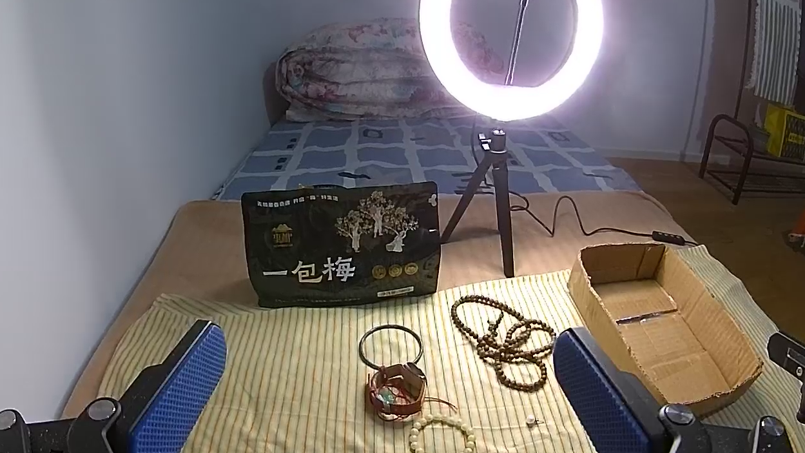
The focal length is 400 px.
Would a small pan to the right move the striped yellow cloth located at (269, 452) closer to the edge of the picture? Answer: yes
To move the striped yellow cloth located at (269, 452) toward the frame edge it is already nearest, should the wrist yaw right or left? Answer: right
